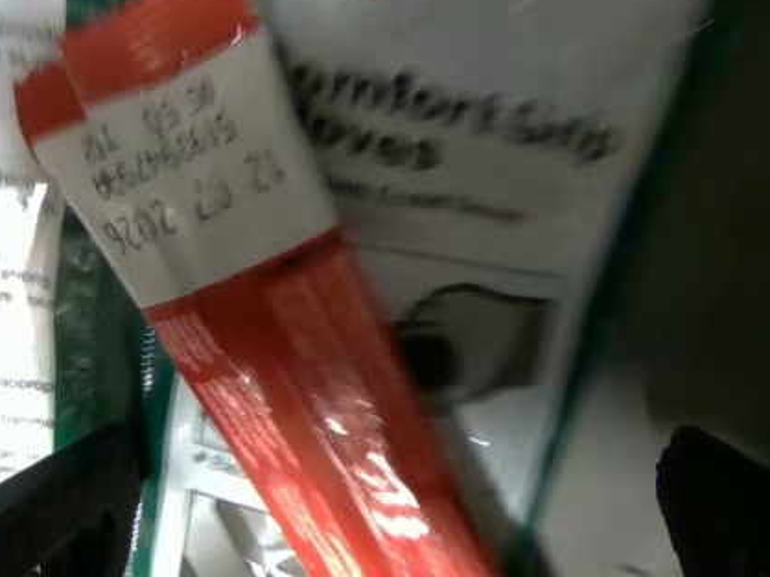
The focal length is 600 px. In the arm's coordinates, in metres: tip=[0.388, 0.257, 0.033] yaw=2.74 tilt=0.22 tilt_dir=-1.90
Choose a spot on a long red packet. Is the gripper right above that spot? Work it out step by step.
Long red packet: at (183, 168)
Going straight down, the gripper lands at: (388, 457)
Offset right in the image ≈ -0.024 m
Offset up in the image ≈ 0.047 m
Image right, in the arm's axes = (cos(yaw), sin(yaw)) = (cos(2.74), sin(2.74)) = (-0.920, 0.391)
Image up, in the arm's axes = (-sin(yaw), cos(yaw)) = (-0.391, -0.920)
Move = offset right · image right + offset up · image up = -0.024 · (-0.920, 0.391) + 0.047 · (-0.391, -0.920) = (0.004, -0.053) m
Goal = tip + move = (0.388, 0.257) + (0.004, -0.053) = (0.392, 0.204) m
Length of the move = √(0.004² + (-0.053)²) = 0.053 m
Lined up (within 0.02 m)? 0.053 ≥ 0.02, so no
